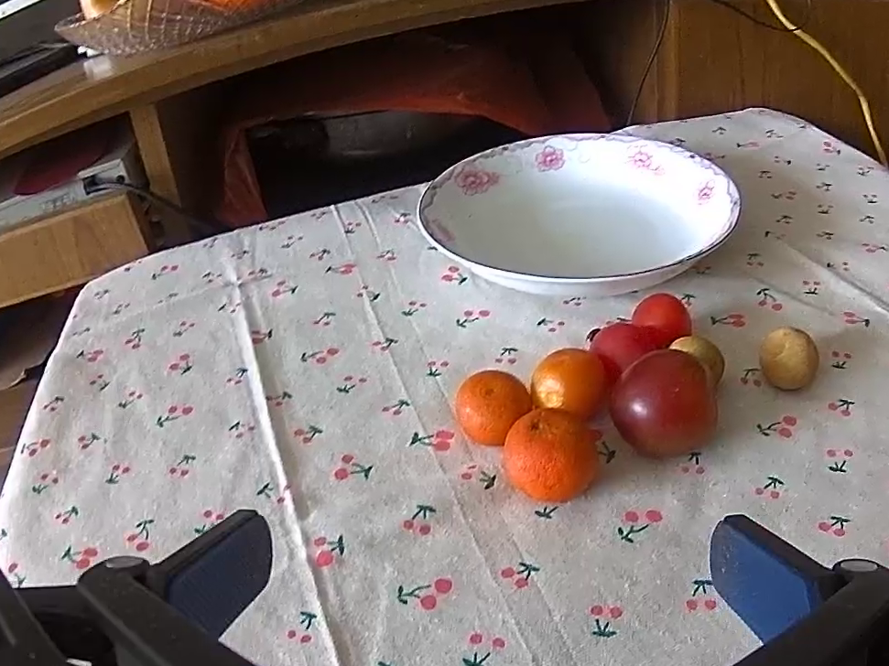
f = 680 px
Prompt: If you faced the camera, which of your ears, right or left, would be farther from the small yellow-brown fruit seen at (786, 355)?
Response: right

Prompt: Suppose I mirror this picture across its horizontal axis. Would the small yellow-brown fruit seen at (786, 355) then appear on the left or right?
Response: right

